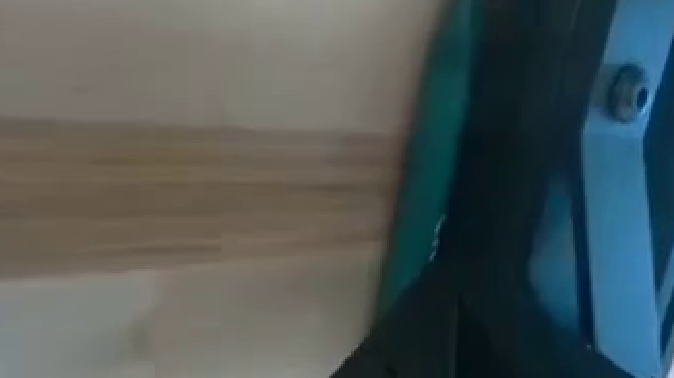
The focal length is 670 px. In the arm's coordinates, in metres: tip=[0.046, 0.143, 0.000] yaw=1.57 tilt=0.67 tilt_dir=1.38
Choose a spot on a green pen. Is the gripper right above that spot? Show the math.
Green pen: at (424, 153)
Where the gripper would land: (399, 250)
Offset right in the picture ≈ 0.005 m
Offset up in the picture ≈ 0.018 m
Picture right, in the arm's axes = (cos(yaw), sin(yaw)) = (cos(1.57), sin(1.57)) = (0.001, 1.000)
Picture up, in the arm's axes = (-sin(yaw), cos(yaw)) = (-1.000, 0.001)
Move = offset right × picture right + offset up × picture up = 0.005 × (0.001, 1.000) + 0.018 × (-1.000, 0.001) = (-0.018, 0.005) m
Goal = tip + move = (0.046, 0.143) + (-0.018, 0.005) = (0.028, 0.148) m
Length of the move = √((-0.018)² + 0.005²) = 0.019 m
Lined up (within 0.02 m)? 0.019 < 0.02, so yes
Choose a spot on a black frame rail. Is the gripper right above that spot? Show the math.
Black frame rail: at (604, 153)
Where the gripper would land: (399, 250)
Offset right in the picture ≈ 0.024 m
Offset up in the picture ≈ 0.021 m
Picture right, in the arm's axes = (cos(yaw), sin(yaw)) = (cos(1.57), sin(1.57)) = (0.001, 1.000)
Picture up, in the arm's axes = (-sin(yaw), cos(yaw)) = (-1.000, 0.001)
Move = offset right × picture right + offset up × picture up = 0.024 × (0.001, 1.000) + 0.021 × (-1.000, 0.001) = (-0.021, 0.024) m
Goal = tip + move = (0.046, 0.143) + (-0.021, 0.024) = (0.025, 0.167) m
Length of the move = √((-0.021)² + 0.024²) = 0.032 m
Lined up (within 0.02 m)? 0.032 ≥ 0.02, so no
